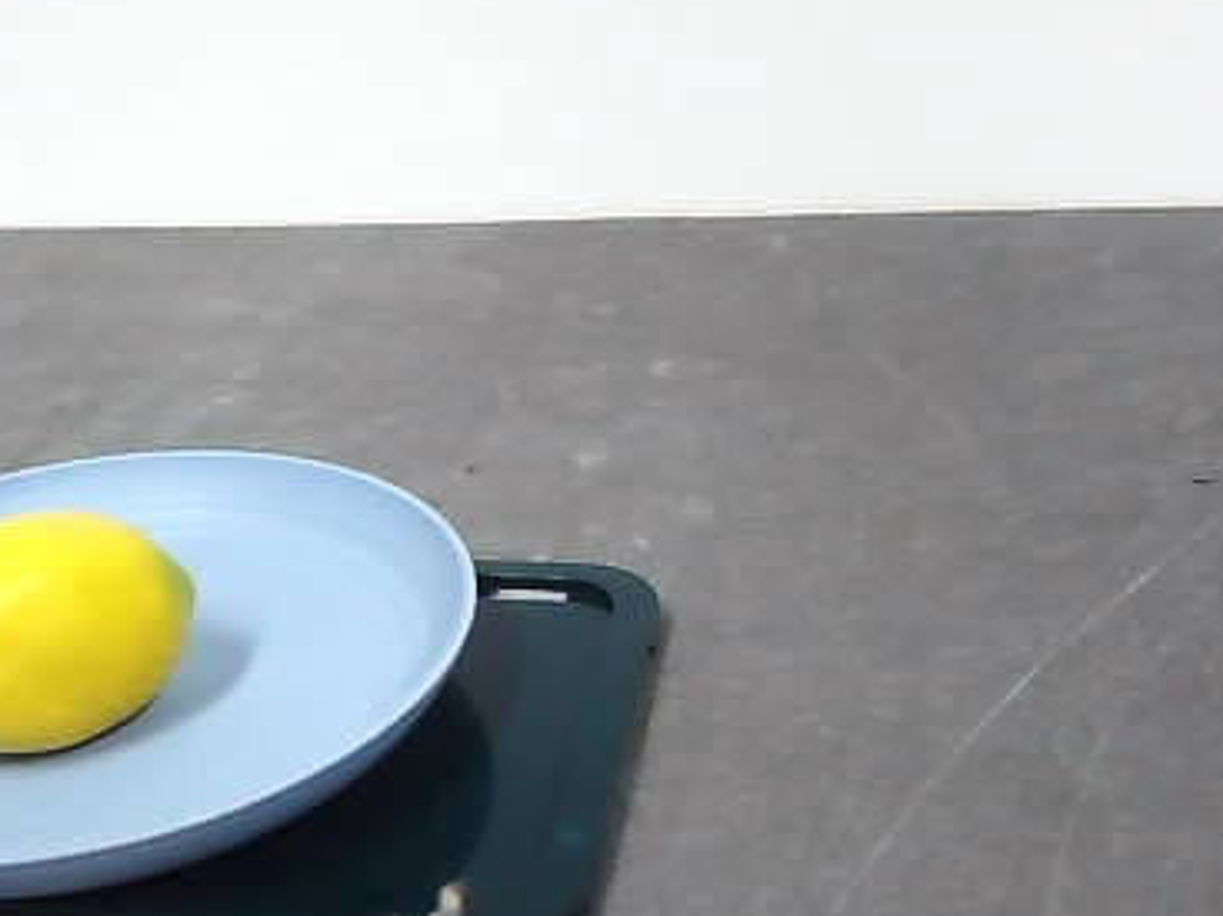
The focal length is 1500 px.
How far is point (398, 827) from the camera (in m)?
0.340
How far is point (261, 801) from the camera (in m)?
0.310
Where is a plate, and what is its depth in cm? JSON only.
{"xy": [331, 581], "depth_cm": 41.4}
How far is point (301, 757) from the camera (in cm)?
35.4
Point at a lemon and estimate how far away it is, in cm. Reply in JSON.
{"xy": [18, 637], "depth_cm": 33.7}
